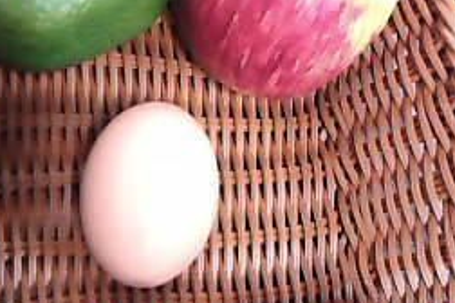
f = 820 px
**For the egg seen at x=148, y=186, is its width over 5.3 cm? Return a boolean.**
False

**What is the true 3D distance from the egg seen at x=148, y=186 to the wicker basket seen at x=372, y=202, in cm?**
About 9 cm.

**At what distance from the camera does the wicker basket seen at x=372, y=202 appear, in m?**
About 0.29 m.

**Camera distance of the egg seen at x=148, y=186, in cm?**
About 24 cm.

